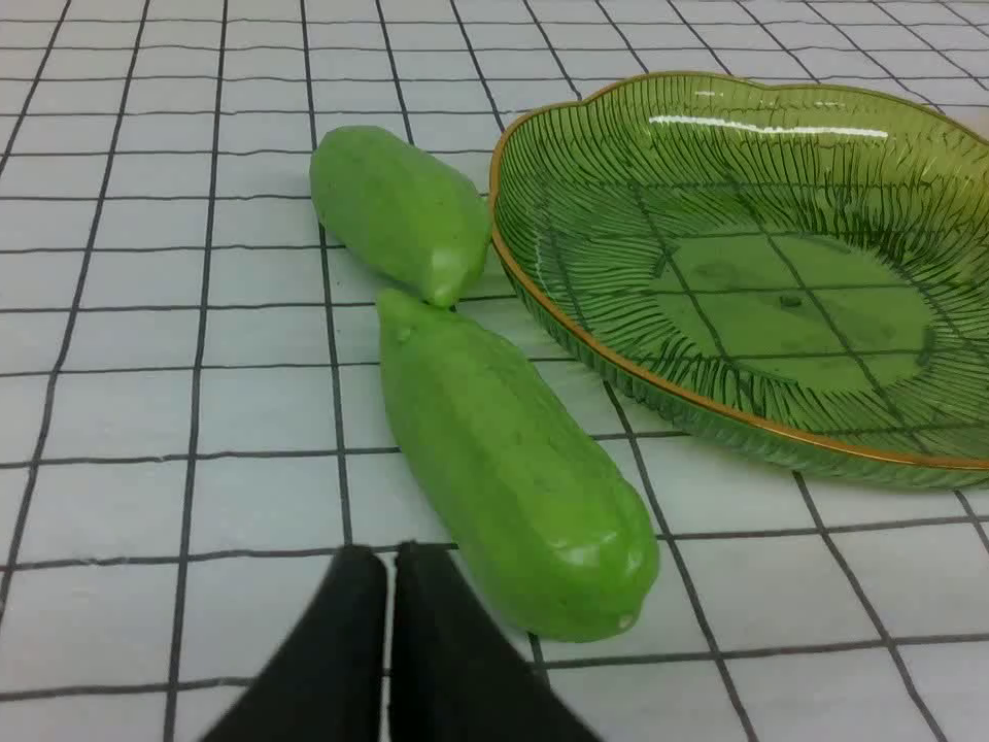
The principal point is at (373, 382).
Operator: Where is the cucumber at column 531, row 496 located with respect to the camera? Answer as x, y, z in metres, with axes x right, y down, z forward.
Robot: (0.039, 0.028, 0.232)
